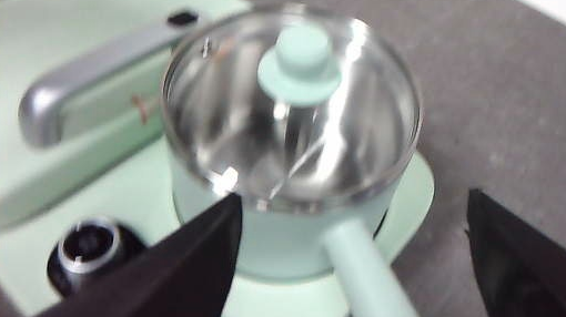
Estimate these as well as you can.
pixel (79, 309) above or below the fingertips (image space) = below
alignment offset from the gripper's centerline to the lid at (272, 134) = left by 57 millimetres / down by 84 millimetres
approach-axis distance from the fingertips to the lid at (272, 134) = 208 millimetres
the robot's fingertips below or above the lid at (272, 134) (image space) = below
